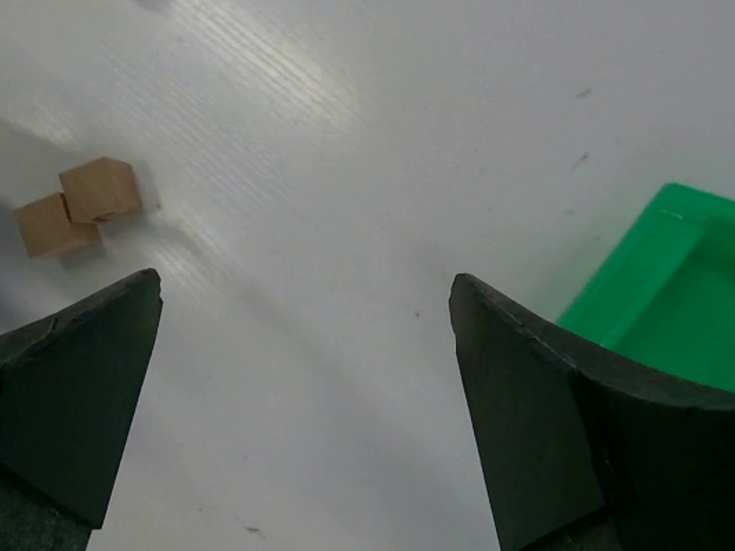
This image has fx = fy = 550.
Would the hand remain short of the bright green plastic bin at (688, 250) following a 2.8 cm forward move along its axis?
yes
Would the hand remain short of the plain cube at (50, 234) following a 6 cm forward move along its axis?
yes
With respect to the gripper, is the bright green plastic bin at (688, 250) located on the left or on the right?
The bright green plastic bin at (688, 250)? right.
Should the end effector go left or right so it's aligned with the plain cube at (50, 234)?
The plain cube at (50, 234)? left.
